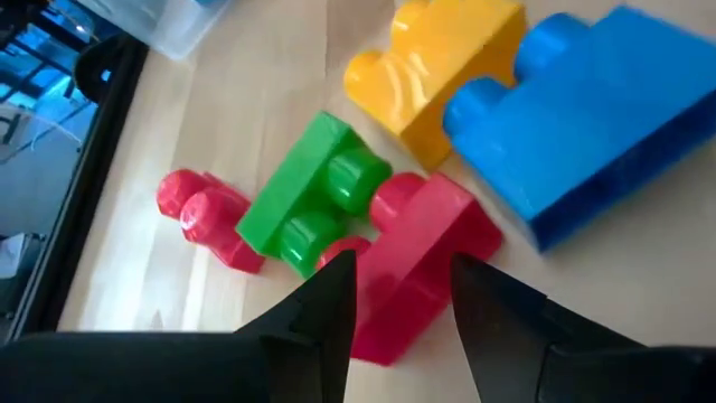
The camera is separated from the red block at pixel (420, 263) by 11 centimeters.
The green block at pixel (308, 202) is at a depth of 15 centimeters.
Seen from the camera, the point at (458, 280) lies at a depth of 10 centimeters.
